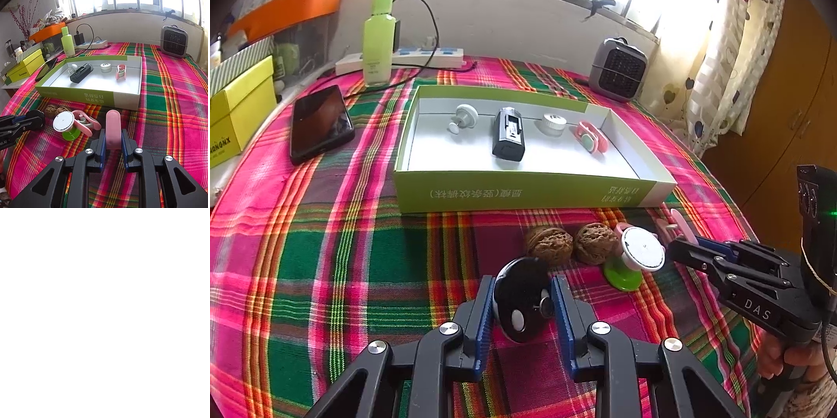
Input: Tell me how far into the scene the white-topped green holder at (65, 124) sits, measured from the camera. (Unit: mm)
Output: The white-topped green holder at (65, 124) sits 120 mm from the camera.
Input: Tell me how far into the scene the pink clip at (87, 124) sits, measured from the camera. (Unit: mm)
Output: The pink clip at (87, 124) sits 136 mm from the camera.
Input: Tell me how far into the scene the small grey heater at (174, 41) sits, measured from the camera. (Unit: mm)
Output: The small grey heater at (174, 41) sits 255 mm from the camera.
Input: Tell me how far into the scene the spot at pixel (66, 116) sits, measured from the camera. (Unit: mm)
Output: The spot at pixel (66, 116) sits 130 mm from the camera.
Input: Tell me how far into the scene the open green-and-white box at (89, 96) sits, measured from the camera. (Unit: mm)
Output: The open green-and-white box at (89, 96) sits 163 mm from the camera.
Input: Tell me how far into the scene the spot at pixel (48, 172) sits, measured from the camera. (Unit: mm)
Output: The spot at pixel (48, 172) sits 51 mm from the camera.
